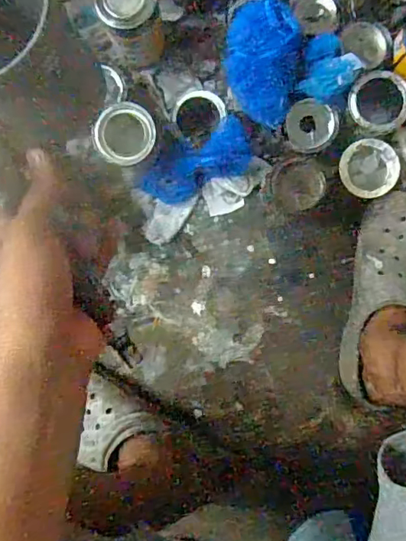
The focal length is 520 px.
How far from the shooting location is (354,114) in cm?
61.2

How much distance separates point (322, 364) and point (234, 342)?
0.124 metres

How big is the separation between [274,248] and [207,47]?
0.957 feet

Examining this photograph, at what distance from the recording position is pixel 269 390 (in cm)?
72.6

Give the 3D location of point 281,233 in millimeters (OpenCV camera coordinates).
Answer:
(110, -52, 720)

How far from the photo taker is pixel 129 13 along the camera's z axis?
58.5cm

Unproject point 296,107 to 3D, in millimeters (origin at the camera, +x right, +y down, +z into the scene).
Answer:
(117, -205, 636)

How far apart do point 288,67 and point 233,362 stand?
0.395 metres

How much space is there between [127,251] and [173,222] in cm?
8.3

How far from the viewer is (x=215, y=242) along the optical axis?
0.731 meters

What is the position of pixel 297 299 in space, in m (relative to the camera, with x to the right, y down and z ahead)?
(0.133, 0.040, 0.728)

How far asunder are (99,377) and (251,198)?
318 mm

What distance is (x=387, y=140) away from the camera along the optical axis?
2.185 ft

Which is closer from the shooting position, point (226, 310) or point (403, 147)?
point (403, 147)

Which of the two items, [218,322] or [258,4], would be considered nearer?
[258,4]

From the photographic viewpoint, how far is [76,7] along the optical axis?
665 mm

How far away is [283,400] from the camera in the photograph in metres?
0.724

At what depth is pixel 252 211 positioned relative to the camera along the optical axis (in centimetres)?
71.8

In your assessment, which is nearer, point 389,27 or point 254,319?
point 389,27

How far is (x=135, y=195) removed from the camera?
720 mm

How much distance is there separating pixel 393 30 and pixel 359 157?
0.163 m
